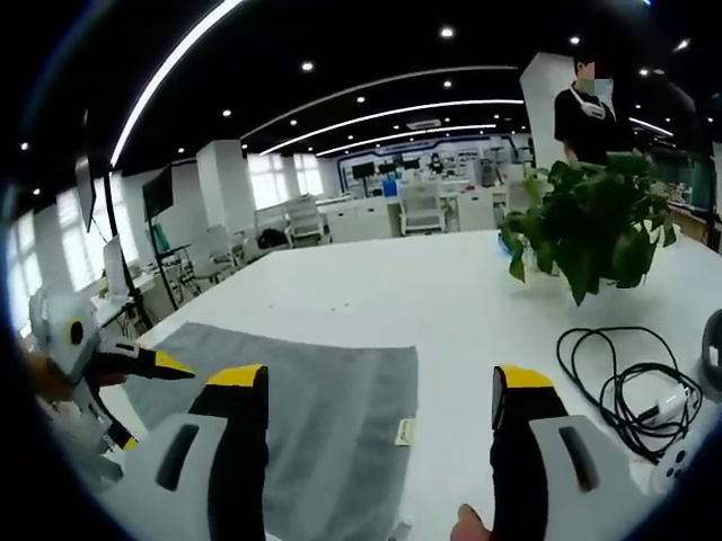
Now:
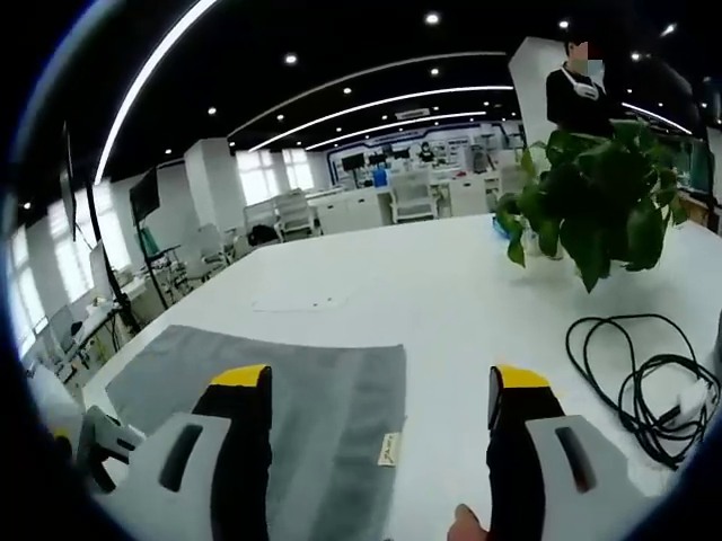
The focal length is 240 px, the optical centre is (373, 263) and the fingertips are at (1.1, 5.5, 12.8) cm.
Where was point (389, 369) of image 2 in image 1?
[403, 367]
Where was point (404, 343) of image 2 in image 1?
[416, 345]
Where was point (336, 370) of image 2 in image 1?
[356, 366]
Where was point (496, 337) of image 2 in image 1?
[496, 343]
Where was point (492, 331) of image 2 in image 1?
[492, 338]
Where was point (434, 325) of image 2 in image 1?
[442, 330]
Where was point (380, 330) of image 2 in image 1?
[392, 333]
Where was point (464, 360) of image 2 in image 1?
[467, 361]
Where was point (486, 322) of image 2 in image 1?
[488, 330]
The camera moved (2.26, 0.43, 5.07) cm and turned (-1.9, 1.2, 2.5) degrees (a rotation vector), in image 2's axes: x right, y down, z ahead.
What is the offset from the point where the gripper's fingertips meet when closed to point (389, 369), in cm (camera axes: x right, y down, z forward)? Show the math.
In image 1: (403, 367)
Lens distortion: small
Without the rotation = (403, 367) rotated by (1.9, -1.2, -2.5) degrees = (402, 356)
Disparity in x = 402 - 389 = 13 px
Pixels from centre = 402 - 373 = 29 px
Depth = (focal length * move right - pixels from centre * move ahead) / disparity = (240 * 2.26 - 29 * 5.07) / 13 = (542.4 - 147.03) / 13 = 395.37 / 13 = 30.4 cm
Right of the camera ≈ 2.2 cm
Down from the camera ≈ 14.6 cm
Offset = (right, down, depth) - fingertips = (2.2, 14.6, 30.4) - (1.1, 5.5, 12.8) = (1.1, 9.1, 17.6) cm
Between the fingers? no
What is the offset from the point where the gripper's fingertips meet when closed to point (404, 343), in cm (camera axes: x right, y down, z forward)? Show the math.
In image 1: (416, 345)
Lens distortion: small
Without the rotation = (416, 345) rotated by (1.9, -1.2, -2.5) degrees = (414, 334)
Disparity in x = 414 - 404 = 10 px
Pixels from centre = 414 - 373 = 41 px
Depth = (focal length * move right - pixels from centre * move ahead) / disparity = (240 * 2.26 - 41 * 5.07) / 10 = (542.4 - 207.87) / 10 = 334.53 / 10 = 33.5 cm
Right of the camera ≈ 4.5 cm
Down from the camera ≈ 11.7 cm
Offset = (right, down, depth) - fingertips = (4.5, 11.7, 33.5) - (1.1, 5.5, 12.8) = (3.4, 6.2, 20.7) cm
Between the fingers? no
